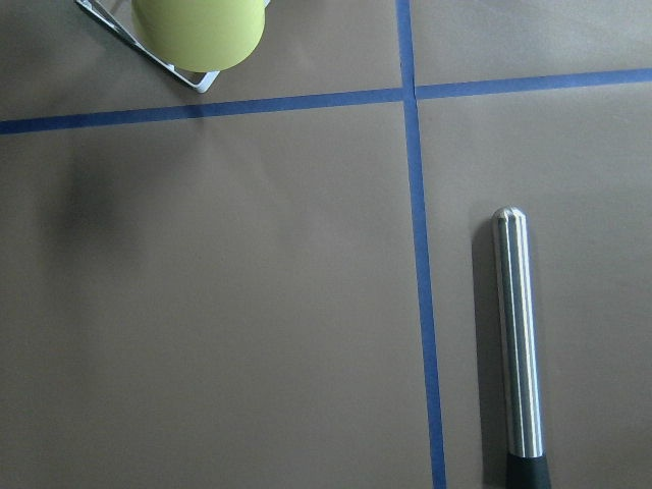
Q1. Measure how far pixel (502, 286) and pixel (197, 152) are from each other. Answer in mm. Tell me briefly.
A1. About 242 mm apart.

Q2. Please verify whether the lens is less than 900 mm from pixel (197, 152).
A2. yes

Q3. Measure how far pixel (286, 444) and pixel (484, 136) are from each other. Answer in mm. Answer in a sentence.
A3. That's roughly 269 mm.

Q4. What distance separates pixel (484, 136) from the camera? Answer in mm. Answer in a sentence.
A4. Pixel (484, 136) sits about 348 mm away.

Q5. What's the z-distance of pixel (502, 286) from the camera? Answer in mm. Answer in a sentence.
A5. I'd estimate 338 mm.

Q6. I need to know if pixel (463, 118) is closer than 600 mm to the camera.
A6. yes

